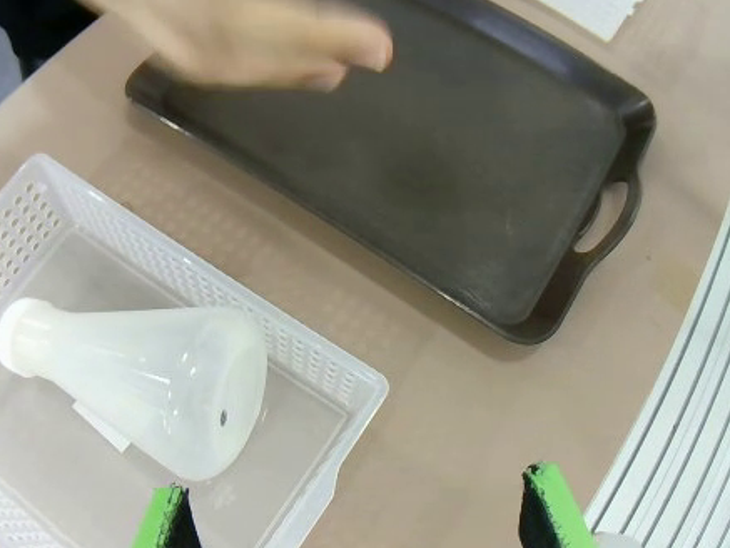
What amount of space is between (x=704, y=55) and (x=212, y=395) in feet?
2.034

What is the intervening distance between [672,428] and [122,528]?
52.1 centimetres

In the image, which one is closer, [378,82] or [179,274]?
[179,274]

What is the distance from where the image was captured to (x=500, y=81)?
20.46 inches

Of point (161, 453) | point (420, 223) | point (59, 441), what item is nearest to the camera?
point (161, 453)

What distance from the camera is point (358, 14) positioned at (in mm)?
539

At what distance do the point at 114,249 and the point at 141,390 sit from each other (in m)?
0.149

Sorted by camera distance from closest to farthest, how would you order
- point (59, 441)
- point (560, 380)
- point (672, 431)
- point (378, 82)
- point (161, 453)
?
point (161, 453)
point (59, 441)
point (560, 380)
point (378, 82)
point (672, 431)

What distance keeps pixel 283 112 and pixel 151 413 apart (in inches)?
10.96

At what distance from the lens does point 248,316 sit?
349mm

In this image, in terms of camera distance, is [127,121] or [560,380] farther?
[127,121]

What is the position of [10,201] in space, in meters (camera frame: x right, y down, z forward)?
(-0.241, -0.054, 0.364)

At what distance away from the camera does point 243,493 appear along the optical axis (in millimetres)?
370

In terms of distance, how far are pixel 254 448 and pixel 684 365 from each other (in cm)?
46.3

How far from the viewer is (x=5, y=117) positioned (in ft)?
1.549

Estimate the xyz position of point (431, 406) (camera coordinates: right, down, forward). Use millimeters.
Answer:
(46, 90, 405)

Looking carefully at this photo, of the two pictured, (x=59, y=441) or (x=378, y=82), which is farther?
(x=378, y=82)

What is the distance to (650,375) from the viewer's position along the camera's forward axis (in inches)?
16.86

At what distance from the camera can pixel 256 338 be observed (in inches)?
13.67

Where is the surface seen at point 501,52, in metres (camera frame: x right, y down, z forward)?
(0.129, -0.208, 0.534)

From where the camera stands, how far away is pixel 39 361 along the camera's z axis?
0.341 m

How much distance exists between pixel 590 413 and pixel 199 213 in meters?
0.327

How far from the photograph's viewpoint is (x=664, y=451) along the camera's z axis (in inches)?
21.53
